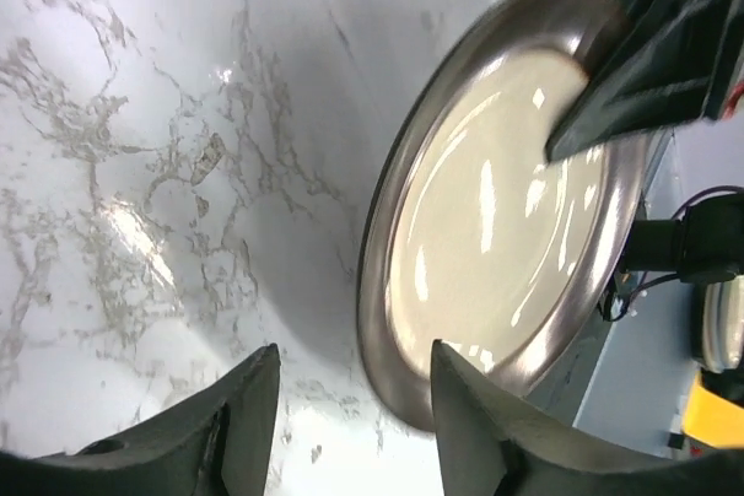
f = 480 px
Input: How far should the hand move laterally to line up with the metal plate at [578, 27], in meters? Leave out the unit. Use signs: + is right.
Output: +0.104
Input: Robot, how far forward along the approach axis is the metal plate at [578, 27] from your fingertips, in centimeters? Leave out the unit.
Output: 15.5
